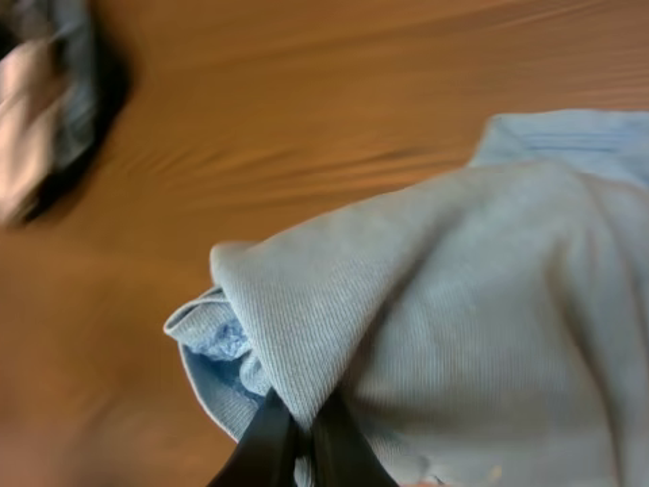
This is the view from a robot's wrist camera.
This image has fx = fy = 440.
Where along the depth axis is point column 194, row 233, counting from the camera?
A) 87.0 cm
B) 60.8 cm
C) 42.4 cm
C)
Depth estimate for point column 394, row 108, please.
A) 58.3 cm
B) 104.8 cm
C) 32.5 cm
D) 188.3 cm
C)
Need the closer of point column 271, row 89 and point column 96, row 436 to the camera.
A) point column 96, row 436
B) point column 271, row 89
B)
